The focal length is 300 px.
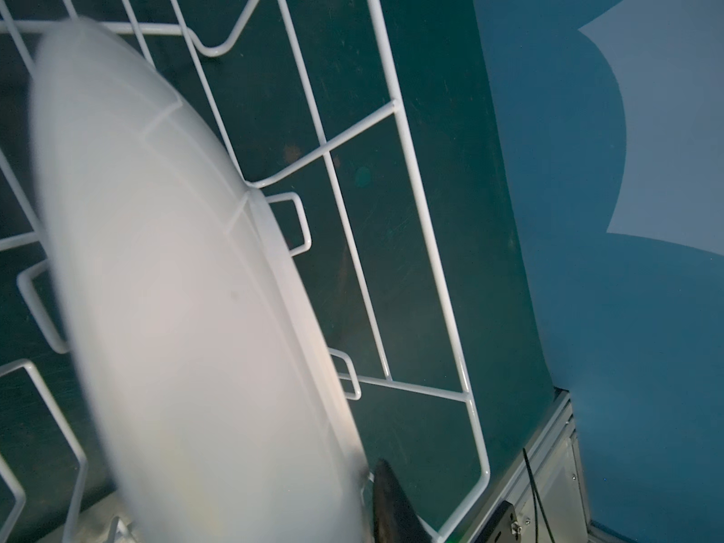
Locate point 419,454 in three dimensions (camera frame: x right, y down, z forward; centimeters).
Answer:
(5.9, 18.0, 31.3)

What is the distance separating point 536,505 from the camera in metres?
0.458

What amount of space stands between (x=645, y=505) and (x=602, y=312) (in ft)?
1.086

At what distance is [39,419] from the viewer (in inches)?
5.15

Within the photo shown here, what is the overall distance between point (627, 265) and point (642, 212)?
0.205ft

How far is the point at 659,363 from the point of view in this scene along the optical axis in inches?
17.28

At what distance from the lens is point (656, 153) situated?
1.235 feet

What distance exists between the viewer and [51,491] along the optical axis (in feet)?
0.432

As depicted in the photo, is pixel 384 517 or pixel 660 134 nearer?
pixel 384 517

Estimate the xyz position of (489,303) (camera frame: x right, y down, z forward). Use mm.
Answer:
(157, 41, 400)

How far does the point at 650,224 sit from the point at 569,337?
17.6 cm

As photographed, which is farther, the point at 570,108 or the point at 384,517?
the point at 570,108

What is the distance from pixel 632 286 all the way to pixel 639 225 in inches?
2.93

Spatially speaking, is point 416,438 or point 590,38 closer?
point 416,438

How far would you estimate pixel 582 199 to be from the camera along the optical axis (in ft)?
1.411

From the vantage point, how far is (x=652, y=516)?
0.517m

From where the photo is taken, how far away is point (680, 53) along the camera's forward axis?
0.344 metres
